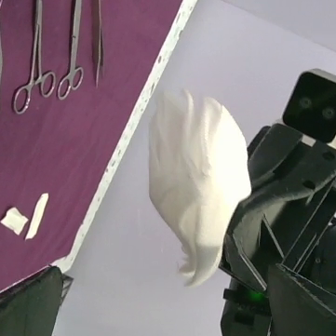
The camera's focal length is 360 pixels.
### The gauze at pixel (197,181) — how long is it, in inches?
2.9 inches

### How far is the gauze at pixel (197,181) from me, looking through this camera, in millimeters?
124 millimeters

